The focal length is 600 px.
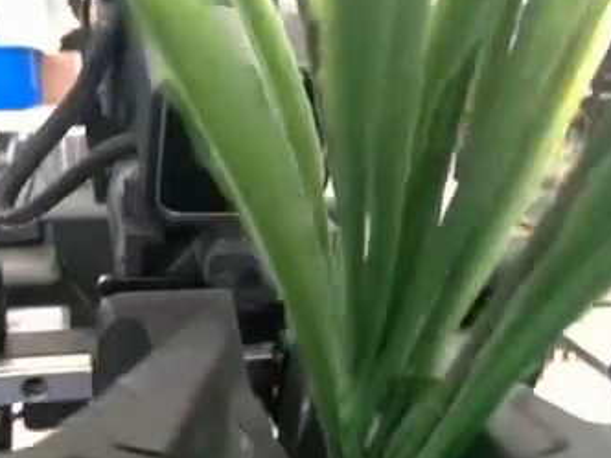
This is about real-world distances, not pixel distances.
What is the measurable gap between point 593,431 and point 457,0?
0.051 metres

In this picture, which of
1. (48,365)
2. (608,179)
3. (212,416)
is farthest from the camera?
(48,365)

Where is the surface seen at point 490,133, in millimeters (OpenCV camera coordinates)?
(22, -12, 75)

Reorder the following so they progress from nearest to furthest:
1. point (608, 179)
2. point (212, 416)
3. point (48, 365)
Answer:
1. point (608, 179)
2. point (212, 416)
3. point (48, 365)

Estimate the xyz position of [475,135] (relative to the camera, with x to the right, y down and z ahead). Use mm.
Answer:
(21, -12, 76)

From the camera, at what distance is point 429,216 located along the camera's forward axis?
8.0cm

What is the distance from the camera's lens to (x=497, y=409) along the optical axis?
2.80 inches

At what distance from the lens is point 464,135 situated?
0.250 feet

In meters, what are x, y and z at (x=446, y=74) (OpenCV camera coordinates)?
(0.017, -0.019, 0.075)

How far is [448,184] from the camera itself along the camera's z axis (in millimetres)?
78

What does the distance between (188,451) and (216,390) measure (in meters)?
0.017

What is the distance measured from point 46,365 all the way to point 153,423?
9.1 centimetres

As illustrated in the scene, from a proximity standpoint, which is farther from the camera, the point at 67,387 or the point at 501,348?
the point at 67,387

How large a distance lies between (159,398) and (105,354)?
0.073 m

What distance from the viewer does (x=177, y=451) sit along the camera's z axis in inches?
2.43

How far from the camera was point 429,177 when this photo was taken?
0.079m

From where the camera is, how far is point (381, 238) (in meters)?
0.082

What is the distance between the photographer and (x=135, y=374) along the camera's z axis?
0.075 meters

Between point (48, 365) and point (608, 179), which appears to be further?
point (48, 365)

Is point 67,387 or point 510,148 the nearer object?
point 510,148

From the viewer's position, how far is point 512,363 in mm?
70

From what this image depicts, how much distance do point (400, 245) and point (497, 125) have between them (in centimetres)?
1.9
